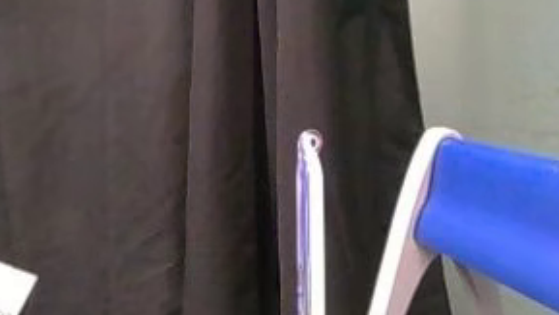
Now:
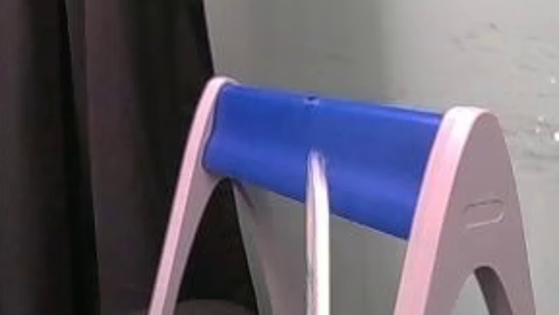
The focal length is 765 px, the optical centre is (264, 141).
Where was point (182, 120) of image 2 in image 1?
[384, 163]
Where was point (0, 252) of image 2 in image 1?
[187, 295]
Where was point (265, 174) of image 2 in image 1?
[505, 266]
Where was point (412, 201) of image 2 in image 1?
out of view
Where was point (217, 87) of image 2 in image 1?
[435, 142]
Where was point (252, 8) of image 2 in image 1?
[464, 35]
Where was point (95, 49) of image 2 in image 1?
[291, 84]
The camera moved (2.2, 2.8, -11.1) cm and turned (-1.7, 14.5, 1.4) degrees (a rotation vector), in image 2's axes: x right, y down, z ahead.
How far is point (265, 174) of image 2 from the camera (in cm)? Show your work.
Match in image 1: (505, 266)
Lens distortion: small
With the camera's turn undone = (505, 266) rotated by (1.7, -14.5, -1.4) degrees = (306, 234)
Shift in y = 234 - 174 = 60 px
Pixels from centre = 234 - 141 = 93 px
Depth = (focal length × move down - pixels from centre × move ahead) / shift = (765 × 2.8 - 93 × (-11.1)) / 60 = (2142 - (-1032.3)) / 60 = 3174.3 / 60 = 52.9 cm
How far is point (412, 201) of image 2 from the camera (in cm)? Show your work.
Match in image 1: out of view, so can't triangulate
Depth ≈ 40.0 cm
